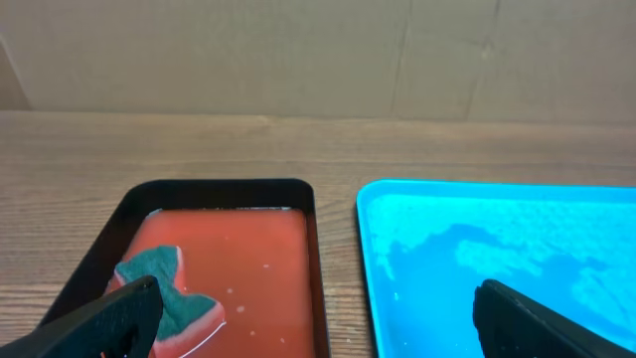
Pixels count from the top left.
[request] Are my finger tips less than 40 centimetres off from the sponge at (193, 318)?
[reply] Yep
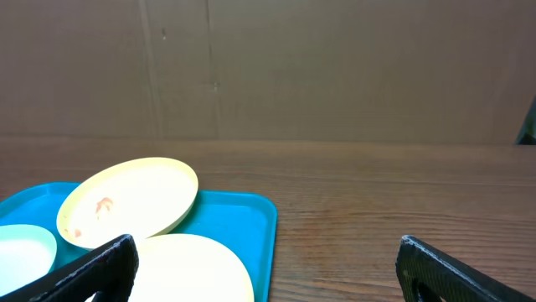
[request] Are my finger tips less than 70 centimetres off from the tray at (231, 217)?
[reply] Yep
